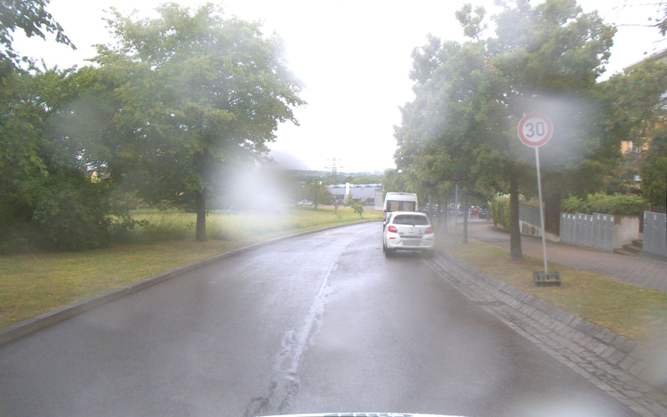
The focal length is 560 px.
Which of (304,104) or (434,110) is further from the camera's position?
(304,104)

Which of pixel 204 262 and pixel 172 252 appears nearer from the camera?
pixel 204 262

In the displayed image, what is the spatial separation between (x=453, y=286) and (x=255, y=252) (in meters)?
9.68

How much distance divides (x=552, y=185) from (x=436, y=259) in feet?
24.4

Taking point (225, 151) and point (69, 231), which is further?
point (225, 151)

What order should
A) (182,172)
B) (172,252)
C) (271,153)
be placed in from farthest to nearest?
(271,153) > (182,172) > (172,252)

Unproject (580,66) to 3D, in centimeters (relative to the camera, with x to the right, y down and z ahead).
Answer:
(445, -244, 1033)

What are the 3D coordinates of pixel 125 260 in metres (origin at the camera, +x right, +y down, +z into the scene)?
(-5.48, 1.35, 14.38)

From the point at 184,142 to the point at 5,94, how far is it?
31.2ft

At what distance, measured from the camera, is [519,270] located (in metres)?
11.7

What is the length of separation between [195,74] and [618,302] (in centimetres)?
1257

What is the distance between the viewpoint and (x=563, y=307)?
7.82 metres

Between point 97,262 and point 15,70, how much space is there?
8.86 m

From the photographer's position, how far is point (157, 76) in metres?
18.1

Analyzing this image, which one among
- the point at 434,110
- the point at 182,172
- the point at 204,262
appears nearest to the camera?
the point at 434,110

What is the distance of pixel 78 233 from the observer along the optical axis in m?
15.7

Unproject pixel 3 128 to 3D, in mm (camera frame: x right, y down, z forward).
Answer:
(-3705, -810, 6203)

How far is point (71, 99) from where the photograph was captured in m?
15.4

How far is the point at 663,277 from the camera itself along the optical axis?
12.2 metres

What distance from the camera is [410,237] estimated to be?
18329 mm

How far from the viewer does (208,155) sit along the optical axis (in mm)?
17932

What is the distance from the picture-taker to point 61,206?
47.4ft

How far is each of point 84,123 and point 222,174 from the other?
6540 millimetres
